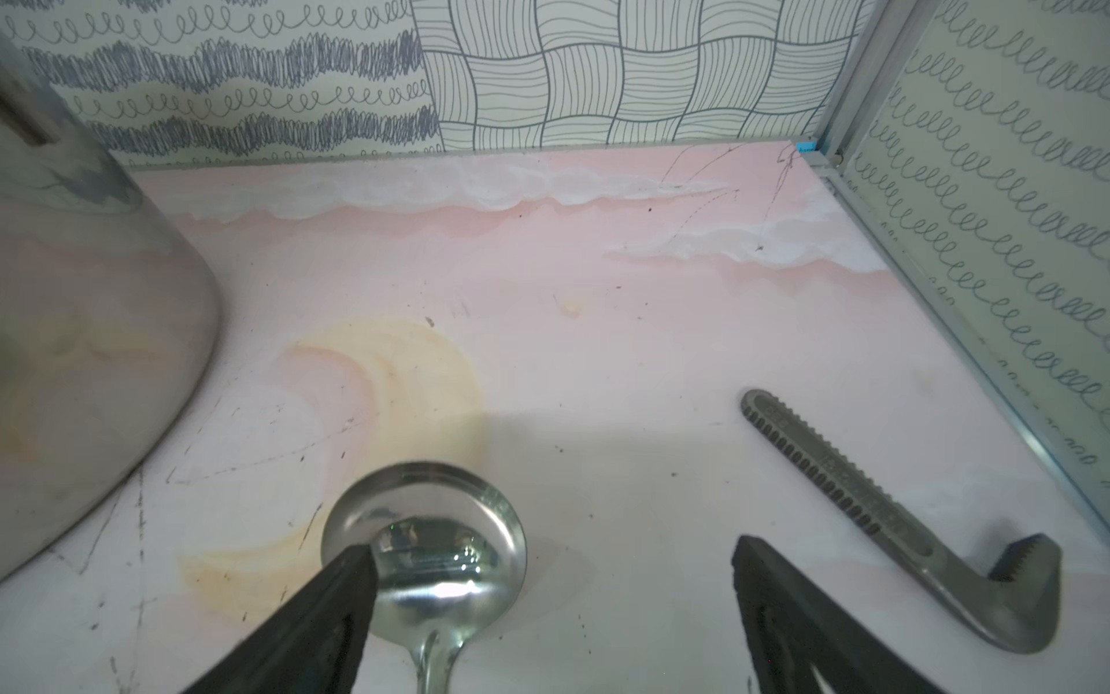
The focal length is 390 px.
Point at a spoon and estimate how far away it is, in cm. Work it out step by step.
Location: (441, 531)
Opposite edges: (369, 475), (485, 626)
Span in the image = sqrt((485 - 369)^2 + (626 - 475)^2) = 190 px
Actual span: about 6.8 cm
Depth = focal length * actual span / span in the image = 390 * 6.8 / 190 = 14.0 cm
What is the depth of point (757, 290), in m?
0.26
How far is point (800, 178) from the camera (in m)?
0.33
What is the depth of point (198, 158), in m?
0.39
